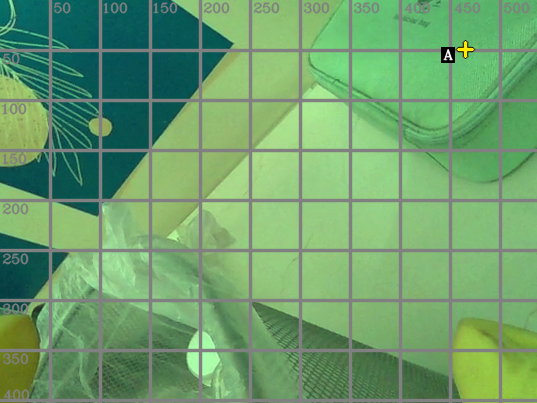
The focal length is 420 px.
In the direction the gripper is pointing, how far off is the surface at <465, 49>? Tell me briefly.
27.7 cm forward.
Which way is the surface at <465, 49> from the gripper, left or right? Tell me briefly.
Right, judging by the image.
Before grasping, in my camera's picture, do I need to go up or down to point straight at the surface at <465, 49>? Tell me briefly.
Head up to aim at the surface at <465, 49>.
